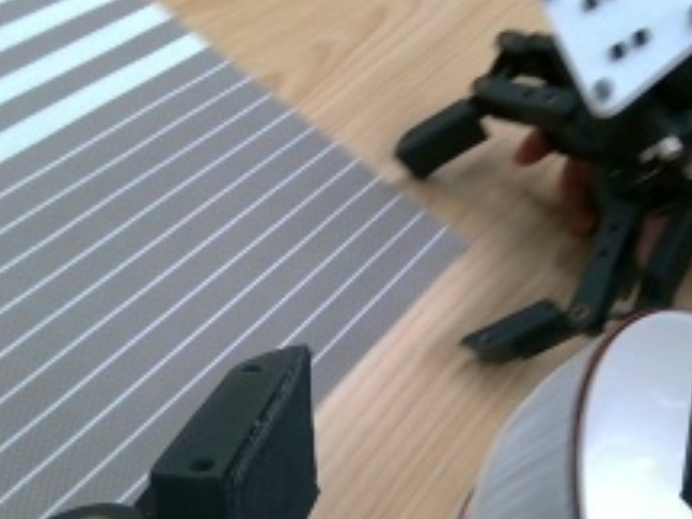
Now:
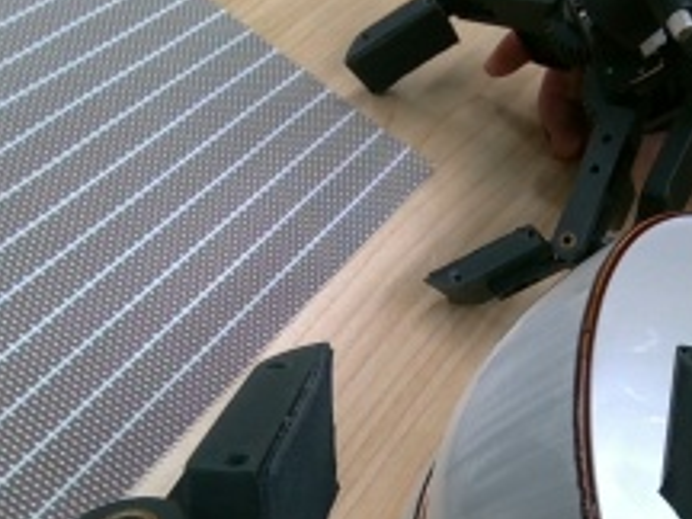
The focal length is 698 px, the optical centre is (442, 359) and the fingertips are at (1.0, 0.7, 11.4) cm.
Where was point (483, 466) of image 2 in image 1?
[508, 495]
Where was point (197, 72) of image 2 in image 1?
[270, 163]
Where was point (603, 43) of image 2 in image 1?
[609, 150]
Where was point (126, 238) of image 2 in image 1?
[210, 305]
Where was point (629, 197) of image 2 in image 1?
[634, 274]
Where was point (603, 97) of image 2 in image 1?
[611, 193]
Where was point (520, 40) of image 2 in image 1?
[544, 134]
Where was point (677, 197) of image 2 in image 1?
[671, 280]
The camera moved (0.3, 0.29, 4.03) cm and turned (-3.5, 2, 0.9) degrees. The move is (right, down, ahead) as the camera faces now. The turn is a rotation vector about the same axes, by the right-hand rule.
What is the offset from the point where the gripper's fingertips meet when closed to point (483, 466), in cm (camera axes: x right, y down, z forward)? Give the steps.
Match in image 1: (508, 495)
Lens distortion: small
With the camera's turn undone = (508, 495) rotated by (3.5, -2, -0.9) degrees = (485, 450)
Shift in y = 450 - 466 = -16 px
Pixels from centre = 450 - 359 = 91 px
Depth = (focal length * move down - pixels from centre * move ahead) / shift = (698 * 0.29 - 91 * 4.03) / (-16) = (202.42 - 366.73) / (-16) = -164.31 / (-16) = 10.3 cm
Right of the camera = (x - centre x) * depth / focal length = (483 - 442) * 10.3 / 698 = 0.6 cm
Down from the camera = (y - centre y) * depth / focal length = (466 - 359) * 10.3 / 698 = 1.6 cm
From the fingertips = (right, down, depth) - fingertips = (0.6, 1.6, 10.3) - (1.0, 0.7, 11.4) = (-0.4, 0.9, -1.1) cm
Between the fingers? yes
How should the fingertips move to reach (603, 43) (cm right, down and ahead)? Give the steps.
Match in image 1: (609, 150)
Lens distortion: small
With the camera's turn undone = (609, 150) rotated by (3.5, -2, -0.9) degrees = (583, 102)
Shift in y = 102 - 43 = 59 px
Pixels from centre = 102 - 359 = -257 px
Depth = (focal length * move down - pixels from centre * move ahead) / shift = (698 * 0.29 - (-257) * 4.03) / 59 = (202.42 - (-1035.71)) / 59 = 1238.13 / 59 = 21.0 cm
Right of the camera = (x - centre x) * depth / focal length = (603 - 442) * 21.0 / 698 = 4.8 cm
Down from the camera = (y - centre y) * depth / focal length = (43 - 359) * 21.0 / 698 = -9.5 cm
From the fingertips = (right, down, depth) - fingertips = (4.8, -9.5, 21.0) - (1.0, 0.7, 11.4) = (3.8, -10.2, 9.6) cm
Between the fingers? no
